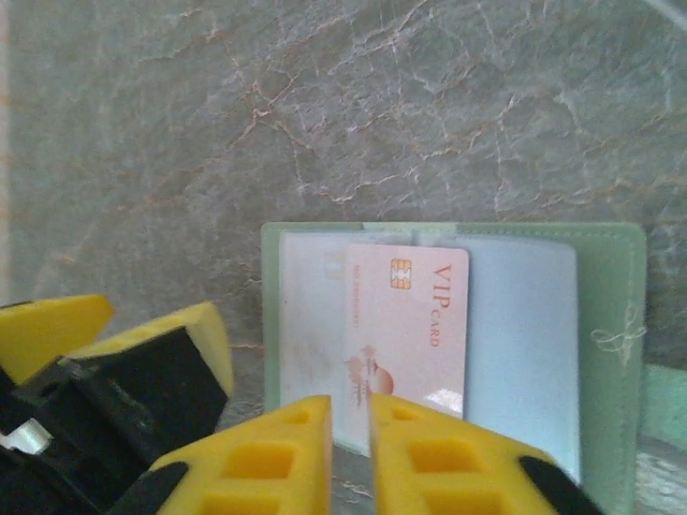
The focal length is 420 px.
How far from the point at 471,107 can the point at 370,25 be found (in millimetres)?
62

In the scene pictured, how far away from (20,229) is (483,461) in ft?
1.888

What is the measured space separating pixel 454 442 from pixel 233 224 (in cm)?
19.6

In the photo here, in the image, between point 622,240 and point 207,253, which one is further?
point 207,253

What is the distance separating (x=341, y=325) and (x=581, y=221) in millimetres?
103

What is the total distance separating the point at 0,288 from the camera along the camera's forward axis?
0.534 meters

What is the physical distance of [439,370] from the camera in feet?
0.512

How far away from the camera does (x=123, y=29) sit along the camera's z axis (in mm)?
312

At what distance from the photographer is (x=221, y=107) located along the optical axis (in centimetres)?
24.4

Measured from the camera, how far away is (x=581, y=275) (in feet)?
0.440

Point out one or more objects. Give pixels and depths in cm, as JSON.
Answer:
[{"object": "open sage-green folding card holder", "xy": [612, 291], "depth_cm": 12.9}, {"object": "pale pink rectangular credit card", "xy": [408, 323], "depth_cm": 16.3}]

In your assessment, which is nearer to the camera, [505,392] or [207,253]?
[505,392]

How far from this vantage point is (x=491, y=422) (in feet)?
0.481

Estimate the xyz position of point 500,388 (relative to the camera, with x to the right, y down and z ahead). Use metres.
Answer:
(0.053, 0.047, 0.144)

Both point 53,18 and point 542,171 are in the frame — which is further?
point 53,18

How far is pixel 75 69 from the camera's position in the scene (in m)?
0.368

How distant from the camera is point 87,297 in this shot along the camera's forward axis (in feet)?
0.758

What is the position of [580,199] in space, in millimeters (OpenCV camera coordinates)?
(75, -18, 134)
